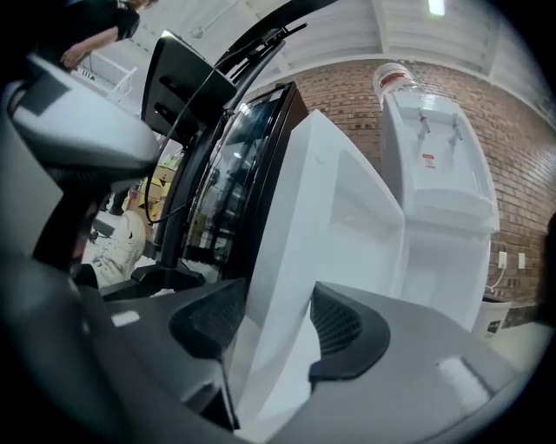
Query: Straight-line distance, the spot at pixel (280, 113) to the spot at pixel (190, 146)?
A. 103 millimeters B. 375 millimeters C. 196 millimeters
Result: B
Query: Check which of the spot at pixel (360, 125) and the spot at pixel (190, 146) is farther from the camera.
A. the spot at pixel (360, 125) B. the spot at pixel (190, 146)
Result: A
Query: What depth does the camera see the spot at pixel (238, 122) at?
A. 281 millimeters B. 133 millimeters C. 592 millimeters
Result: C
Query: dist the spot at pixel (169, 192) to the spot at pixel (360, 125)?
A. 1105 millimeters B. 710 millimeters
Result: A
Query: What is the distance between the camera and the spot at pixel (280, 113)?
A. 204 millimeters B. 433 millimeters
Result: B
